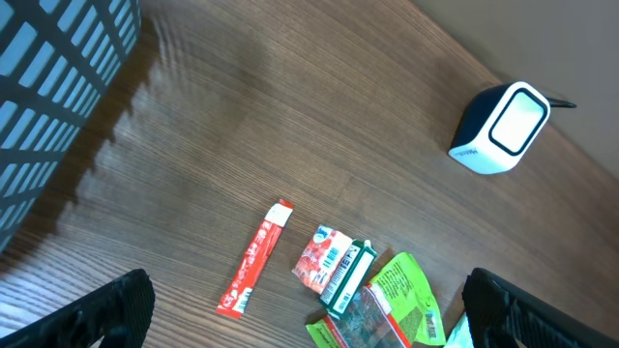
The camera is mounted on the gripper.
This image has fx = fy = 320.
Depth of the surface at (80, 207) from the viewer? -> ~12.9 inches
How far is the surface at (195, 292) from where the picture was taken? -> ~14.5 inches
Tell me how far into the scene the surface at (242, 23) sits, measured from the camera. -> ~15.2 inches
